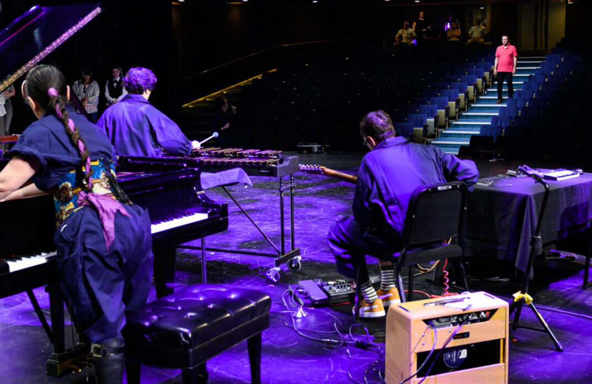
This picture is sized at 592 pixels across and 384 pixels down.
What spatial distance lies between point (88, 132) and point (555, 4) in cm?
1936

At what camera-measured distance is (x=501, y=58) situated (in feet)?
42.0

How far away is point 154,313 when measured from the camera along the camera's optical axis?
8.57 feet

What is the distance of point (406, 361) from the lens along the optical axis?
2849 mm

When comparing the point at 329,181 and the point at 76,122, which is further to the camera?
the point at 329,181

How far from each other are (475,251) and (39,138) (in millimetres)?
2812

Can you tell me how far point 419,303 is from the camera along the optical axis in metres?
2.94

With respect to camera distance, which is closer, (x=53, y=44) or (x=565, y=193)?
(x=53, y=44)

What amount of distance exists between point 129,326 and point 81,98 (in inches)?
346

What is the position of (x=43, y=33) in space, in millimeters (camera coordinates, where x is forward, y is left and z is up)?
(3056, 1128, 705)

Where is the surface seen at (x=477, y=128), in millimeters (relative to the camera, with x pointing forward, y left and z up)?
(12610, -3162, 1125)

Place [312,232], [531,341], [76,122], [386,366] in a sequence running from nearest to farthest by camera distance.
[76,122], [386,366], [531,341], [312,232]

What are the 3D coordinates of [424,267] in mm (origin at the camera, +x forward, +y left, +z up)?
(4688, -826, -483)

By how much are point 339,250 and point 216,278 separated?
1.27 metres

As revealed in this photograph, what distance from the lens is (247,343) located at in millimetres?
3003

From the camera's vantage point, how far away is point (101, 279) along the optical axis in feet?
8.05

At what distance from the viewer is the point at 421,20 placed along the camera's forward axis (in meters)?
20.1

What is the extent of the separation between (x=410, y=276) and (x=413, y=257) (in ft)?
0.36

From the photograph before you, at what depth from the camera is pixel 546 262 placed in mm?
5144

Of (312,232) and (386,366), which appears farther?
(312,232)

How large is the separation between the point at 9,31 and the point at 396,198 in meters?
2.04

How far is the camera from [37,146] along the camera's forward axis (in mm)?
2370

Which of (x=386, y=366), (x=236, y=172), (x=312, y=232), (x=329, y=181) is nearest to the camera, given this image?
(x=386, y=366)
